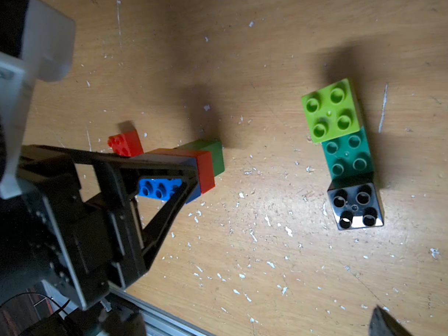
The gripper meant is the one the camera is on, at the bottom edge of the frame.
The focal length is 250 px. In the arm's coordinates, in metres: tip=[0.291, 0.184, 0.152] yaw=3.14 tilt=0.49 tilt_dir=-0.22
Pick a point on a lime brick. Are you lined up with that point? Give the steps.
Lime brick: at (332, 109)
Where the gripper would land: (330, 189)
Offset right in the image ≈ 0.002 m
Offset up in the image ≈ 0.066 m
Image right, in the arm's axes = (cos(yaw), sin(yaw)) = (cos(3.14), sin(3.14)) = (-1.000, 0.002)
Image up, in the arm's axes = (-sin(yaw), cos(yaw)) = (-0.002, -1.000)
Move = offset right × image right + offset up × image up = 0.002 × (-1.000, 0.002) + 0.066 × (-0.002, -1.000) = (-0.002, -0.066) m
Target = tip + move = (0.291, 0.184) + (-0.002, -0.066) = (0.289, 0.118) m
Distance to move = √((-0.002)² + (-0.066)²) = 0.066 m
Lined up (within 0.02 m)? 0.066 ≥ 0.02, so no
